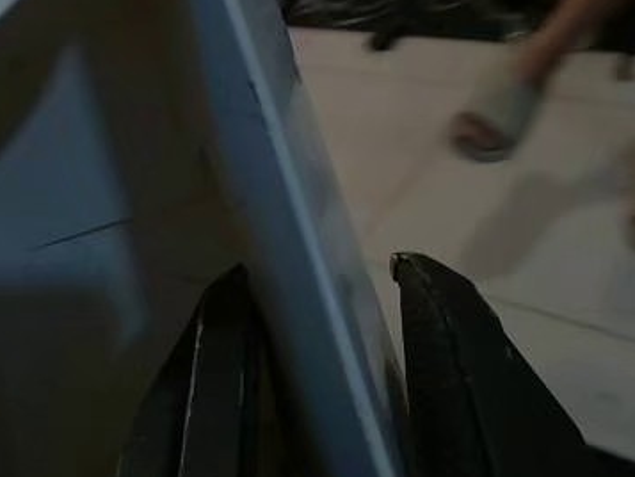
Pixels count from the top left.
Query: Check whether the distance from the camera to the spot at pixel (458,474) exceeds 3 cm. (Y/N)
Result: Y
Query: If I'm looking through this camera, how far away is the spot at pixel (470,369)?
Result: 7.6 cm
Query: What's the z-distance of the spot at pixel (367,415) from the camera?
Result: 7.3 cm
